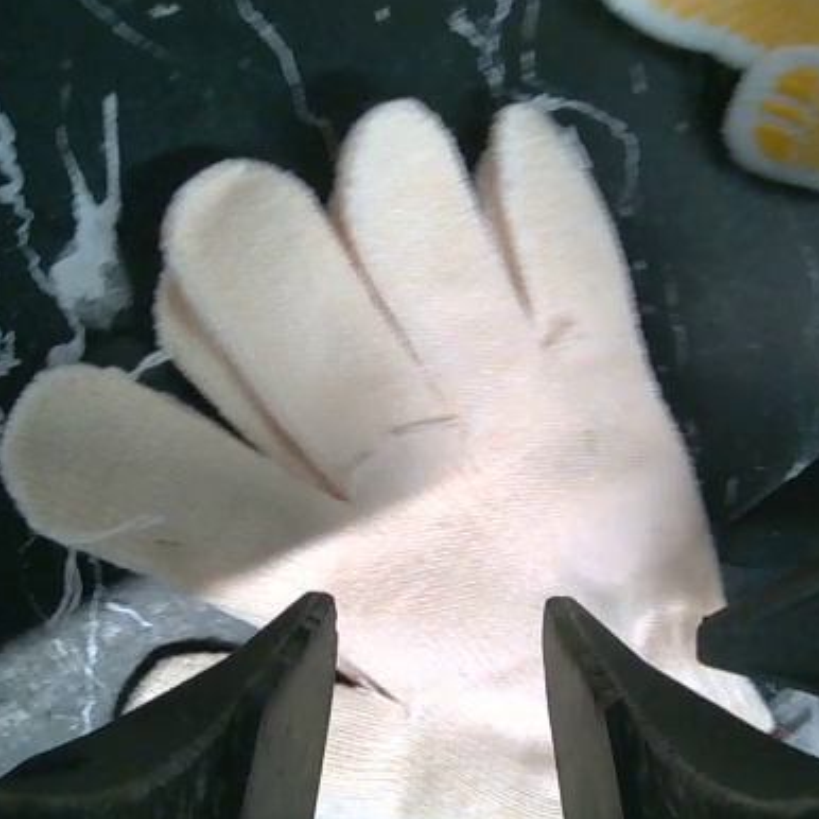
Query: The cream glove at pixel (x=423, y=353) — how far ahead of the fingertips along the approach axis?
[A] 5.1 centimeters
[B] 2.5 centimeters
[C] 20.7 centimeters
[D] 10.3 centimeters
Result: [A]
